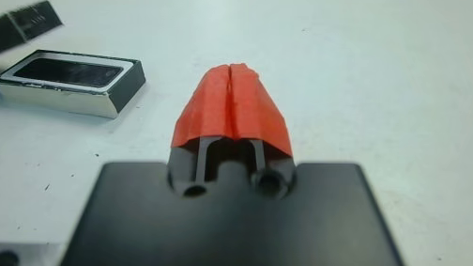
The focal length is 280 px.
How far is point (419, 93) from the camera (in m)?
0.212
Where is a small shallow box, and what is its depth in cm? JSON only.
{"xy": [94, 85], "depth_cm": 20.3}
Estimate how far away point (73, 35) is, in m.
0.331
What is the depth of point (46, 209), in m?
0.150
